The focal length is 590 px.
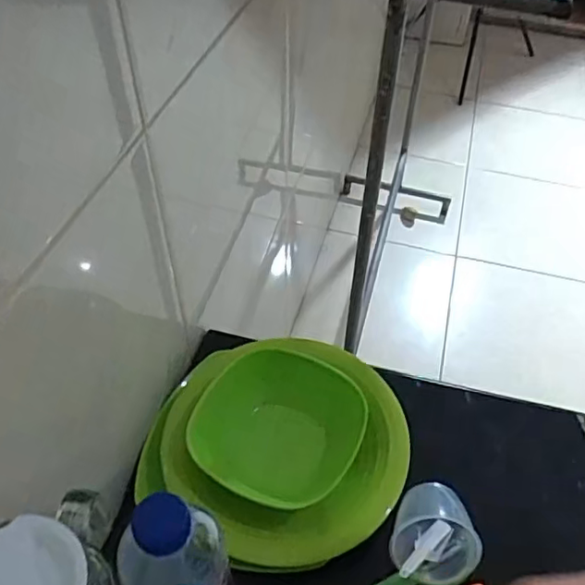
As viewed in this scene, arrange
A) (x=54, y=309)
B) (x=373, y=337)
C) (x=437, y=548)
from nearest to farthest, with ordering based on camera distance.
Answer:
(x=437, y=548) → (x=54, y=309) → (x=373, y=337)

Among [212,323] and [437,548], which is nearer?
[437,548]

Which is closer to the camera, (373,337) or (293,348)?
(293,348)

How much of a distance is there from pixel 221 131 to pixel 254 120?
0.091 metres

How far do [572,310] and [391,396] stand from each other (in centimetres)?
101.8

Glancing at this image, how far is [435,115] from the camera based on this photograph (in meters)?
1.895

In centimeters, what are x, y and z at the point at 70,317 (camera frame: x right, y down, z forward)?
(-27.5, 3.1, 76.0)

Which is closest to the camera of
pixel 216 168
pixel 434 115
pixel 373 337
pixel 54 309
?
pixel 54 309

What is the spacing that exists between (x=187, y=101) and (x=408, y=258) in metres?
0.675

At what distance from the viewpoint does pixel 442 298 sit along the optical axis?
1.465 metres

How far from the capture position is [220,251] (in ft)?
5.183

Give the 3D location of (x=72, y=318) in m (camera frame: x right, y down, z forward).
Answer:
(-0.273, 0.032, 0.760)

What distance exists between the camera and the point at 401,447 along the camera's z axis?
575 millimetres

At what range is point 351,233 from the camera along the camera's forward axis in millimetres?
1527

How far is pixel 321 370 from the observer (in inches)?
23.37

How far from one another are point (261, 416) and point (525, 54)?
1.897 m

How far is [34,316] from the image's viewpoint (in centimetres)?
75.3

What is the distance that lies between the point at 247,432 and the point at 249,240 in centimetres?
103.8

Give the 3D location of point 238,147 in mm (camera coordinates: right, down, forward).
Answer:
(-138, -383, 1578)

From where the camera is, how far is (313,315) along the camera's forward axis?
1653 millimetres

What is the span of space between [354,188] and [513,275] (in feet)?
1.531

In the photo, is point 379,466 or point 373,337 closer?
point 379,466

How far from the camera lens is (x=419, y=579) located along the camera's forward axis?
0.506 m
